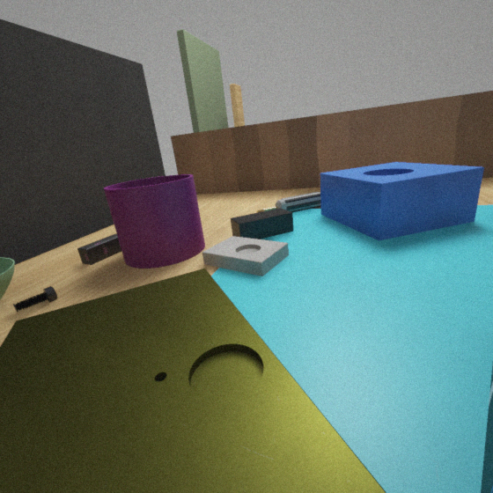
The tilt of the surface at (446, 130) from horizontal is 90°.
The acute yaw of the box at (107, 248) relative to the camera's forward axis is 30°.
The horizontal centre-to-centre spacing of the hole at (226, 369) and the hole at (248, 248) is 157 mm.
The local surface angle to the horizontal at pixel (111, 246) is 89°.
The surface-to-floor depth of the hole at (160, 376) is 4 mm.
